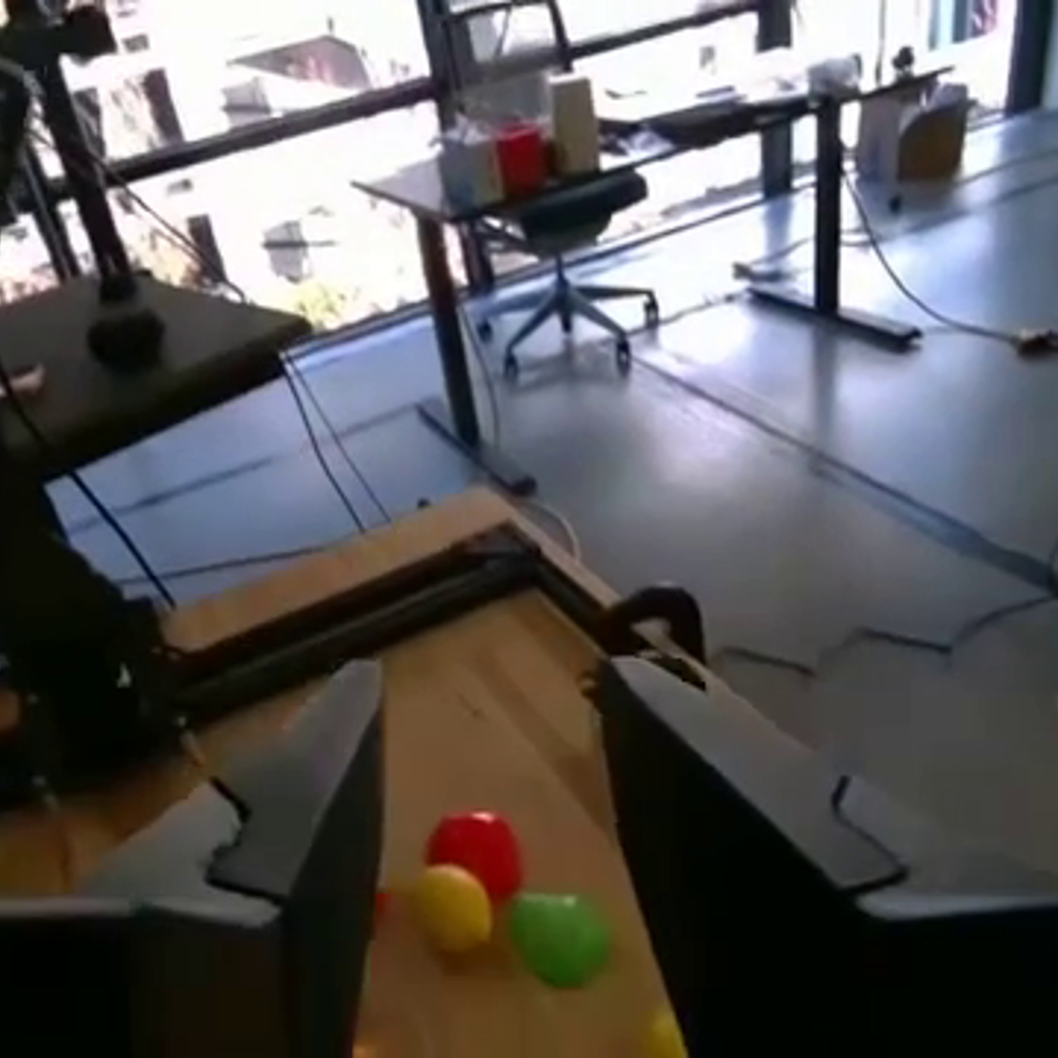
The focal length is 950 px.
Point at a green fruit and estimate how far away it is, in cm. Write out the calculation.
Location: (559, 930)
Edge pixels: (512, 940), (609, 940)
Size in pixels = 609 - 512 = 97 px
Actual size ≈ 5.2 cm
Distance from the camera = focal length · actual size / size in pixels = 950 · 5.2 / 97 = 50.9 cm
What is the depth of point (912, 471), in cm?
235.4
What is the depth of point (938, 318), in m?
3.00
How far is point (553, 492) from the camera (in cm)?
261.0
